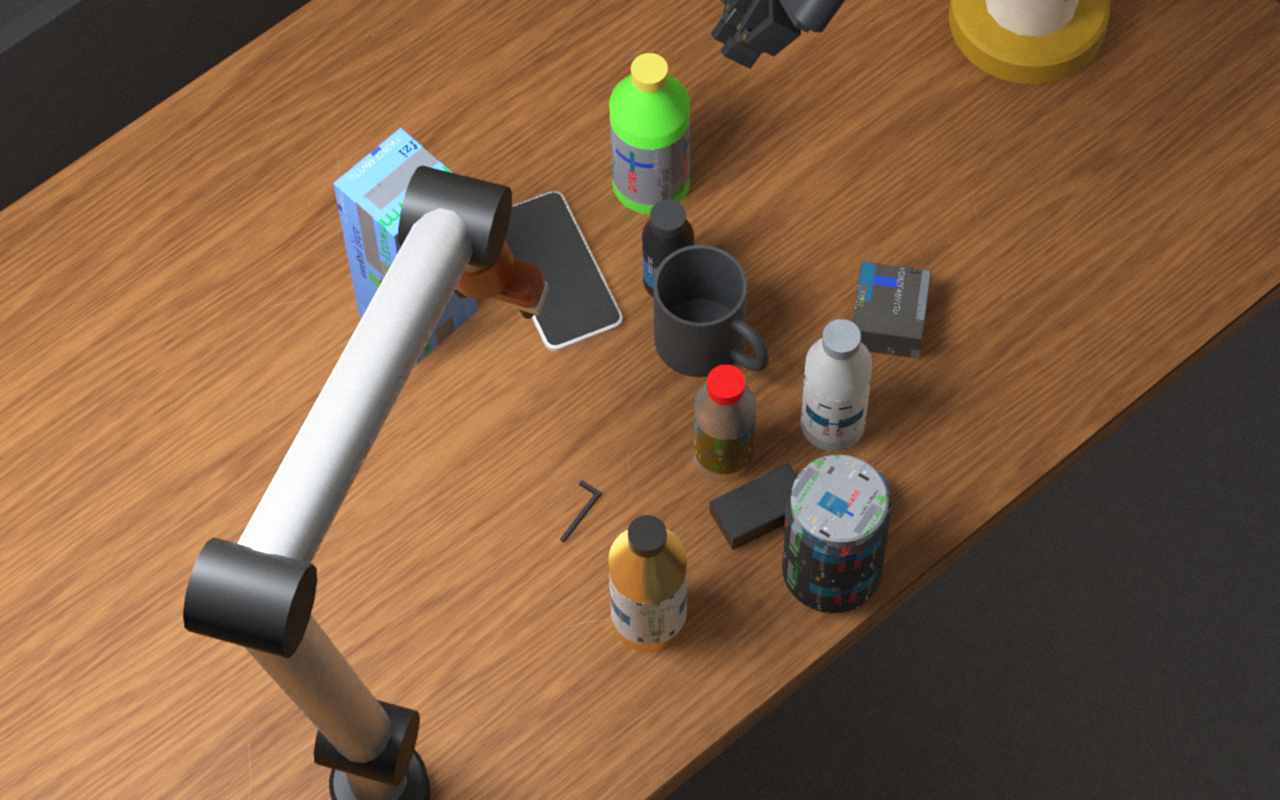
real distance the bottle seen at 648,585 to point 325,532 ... 0.50 m
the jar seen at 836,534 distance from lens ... 2.27 m
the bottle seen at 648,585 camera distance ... 2.27 m
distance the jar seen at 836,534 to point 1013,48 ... 0.56 m
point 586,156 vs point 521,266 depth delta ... 0.42 m
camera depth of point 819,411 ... 2.40 m
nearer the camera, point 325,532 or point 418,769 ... point 325,532
